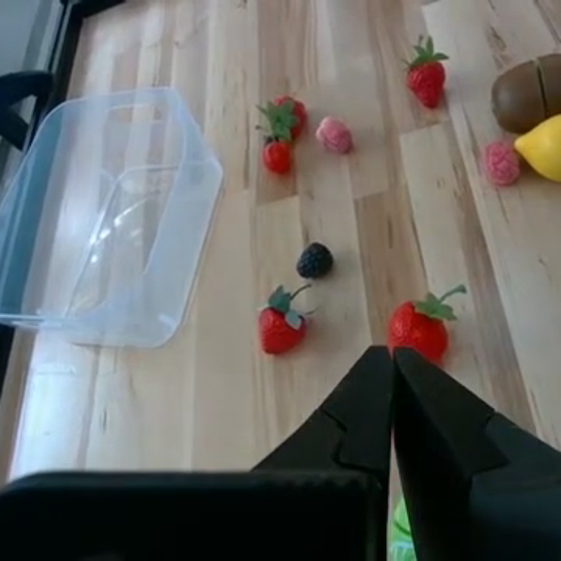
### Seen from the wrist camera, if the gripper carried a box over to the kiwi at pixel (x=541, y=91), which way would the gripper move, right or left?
right

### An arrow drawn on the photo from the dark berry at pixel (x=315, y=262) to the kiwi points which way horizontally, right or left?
right

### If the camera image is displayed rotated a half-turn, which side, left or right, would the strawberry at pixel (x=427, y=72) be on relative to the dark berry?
left

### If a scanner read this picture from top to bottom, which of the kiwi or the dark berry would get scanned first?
the kiwi

